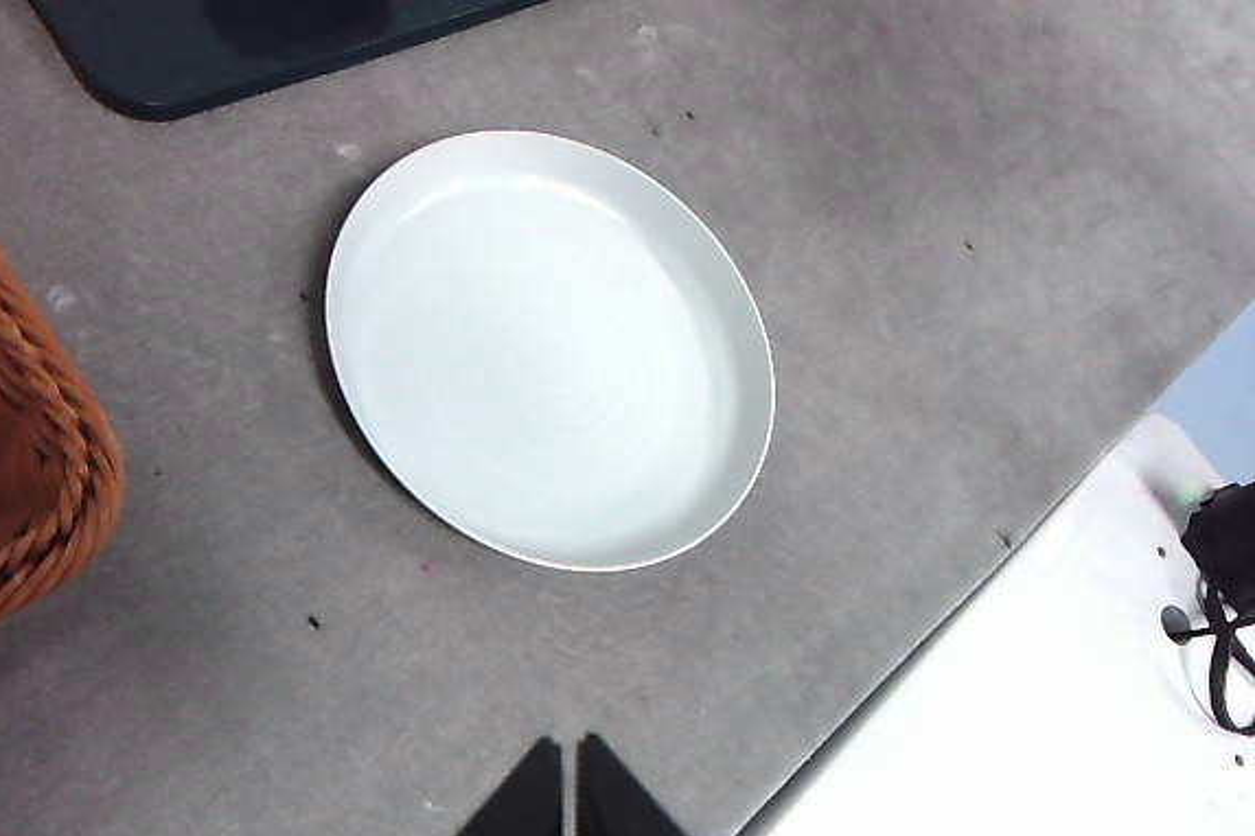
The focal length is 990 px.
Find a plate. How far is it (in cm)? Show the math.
Position in the image: (550, 355)
Edges: (378, 179), (722, 522)
Apparent size = √((722 − 378)² + (522 − 179)²) = 486 px
Physical size ≈ 18.7 cm
Depth = focal length × physical size ÷ apparent size = 990 × 18.7 ÷ 486 = 38.1 cm
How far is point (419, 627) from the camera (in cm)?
34.8
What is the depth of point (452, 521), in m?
0.35
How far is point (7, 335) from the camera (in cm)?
26.2
